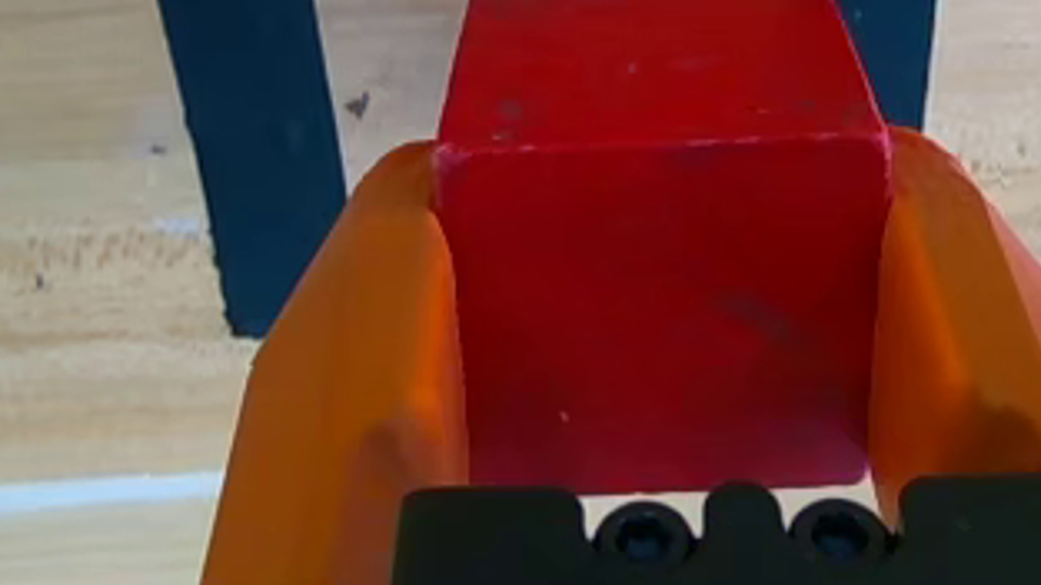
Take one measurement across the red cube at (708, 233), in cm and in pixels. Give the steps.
True size ≈ 3.9 cm
Opposite edges: (451, 242), (883, 227)
Size in the image = √((883 − 451)² + (242 − 227)²) = 432 px
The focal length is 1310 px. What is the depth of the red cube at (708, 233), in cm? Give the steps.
Distance from the camera = focal length × true size / size in the image = 1310 × 3.9 / 432 = 11.8 cm
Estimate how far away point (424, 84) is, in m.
0.176
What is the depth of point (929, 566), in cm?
7.1
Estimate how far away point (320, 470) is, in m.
0.094
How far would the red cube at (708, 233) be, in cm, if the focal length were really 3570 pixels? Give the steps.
Distance from the camera = focal length × true size / size in the image = 3570 × 3.9 / 432 = 32.2 cm
